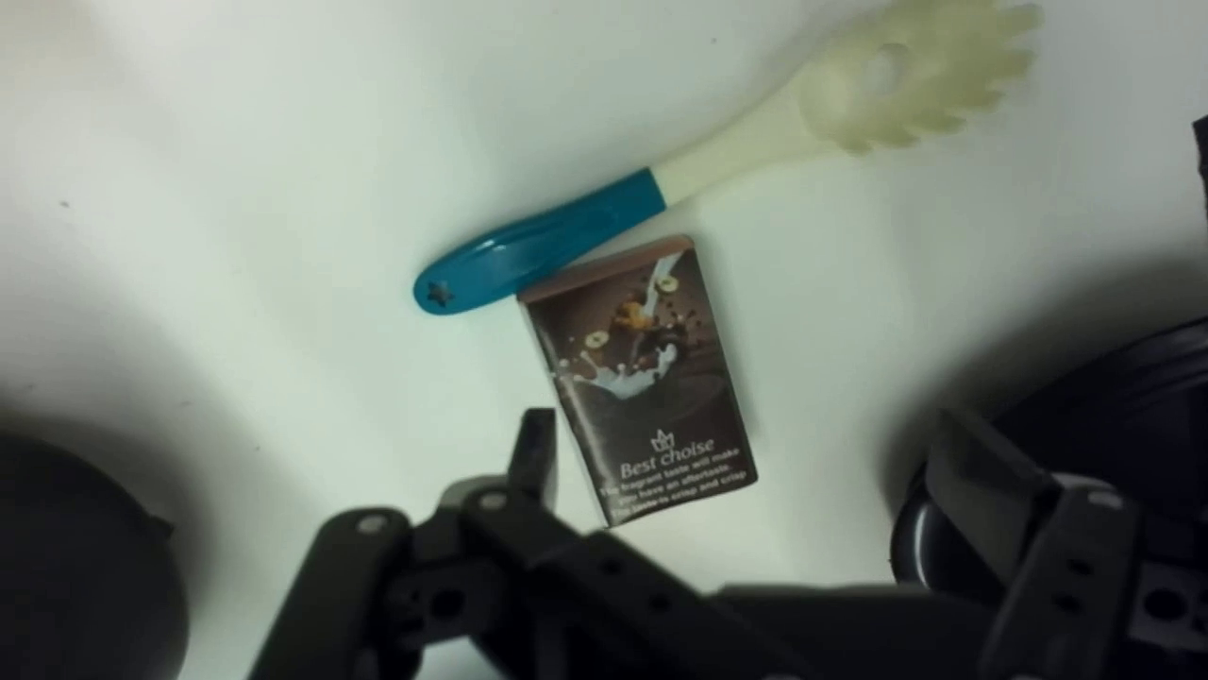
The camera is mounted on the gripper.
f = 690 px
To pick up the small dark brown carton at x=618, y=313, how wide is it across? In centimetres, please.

4.5 cm

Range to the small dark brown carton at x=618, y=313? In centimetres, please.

18.0 cm

